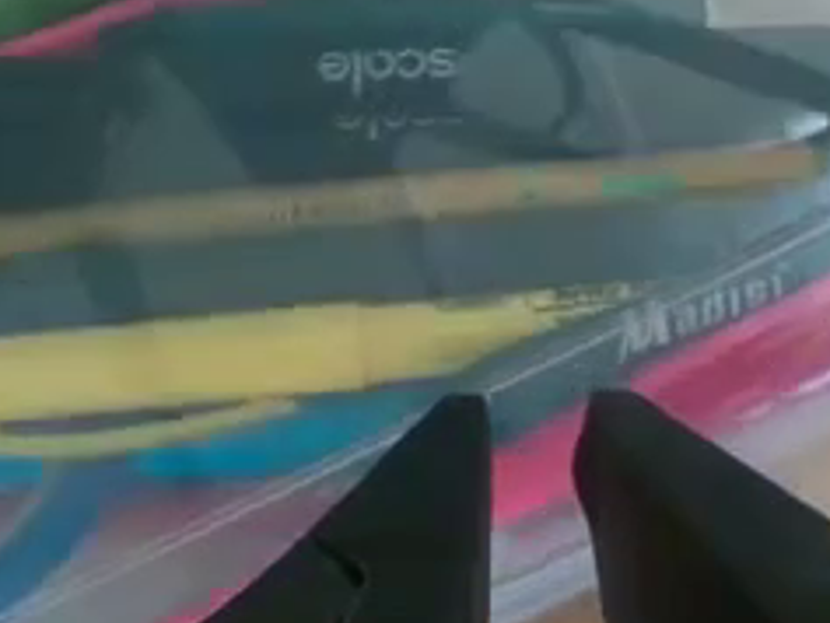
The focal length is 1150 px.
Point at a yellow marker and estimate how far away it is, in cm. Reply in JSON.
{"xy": [173, 365], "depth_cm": 15.9}
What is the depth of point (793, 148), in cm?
15.8
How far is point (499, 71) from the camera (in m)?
0.166
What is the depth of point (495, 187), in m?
0.161
